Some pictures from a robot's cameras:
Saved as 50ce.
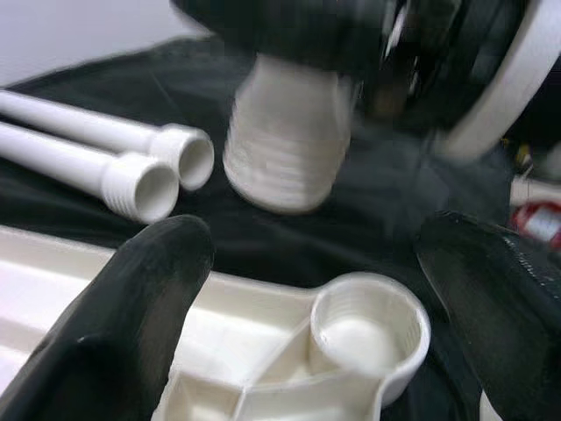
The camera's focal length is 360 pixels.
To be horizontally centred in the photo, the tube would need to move right.
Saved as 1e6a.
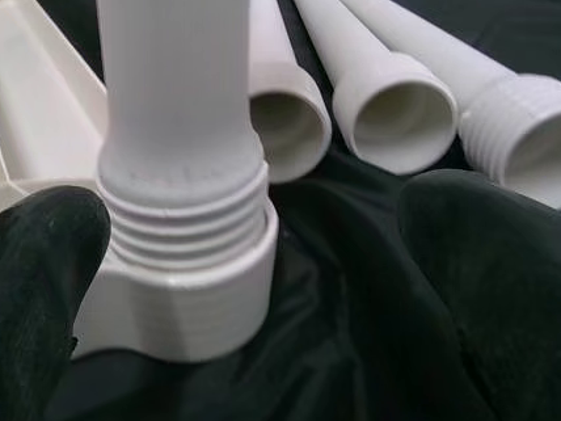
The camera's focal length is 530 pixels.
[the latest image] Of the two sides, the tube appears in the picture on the right.
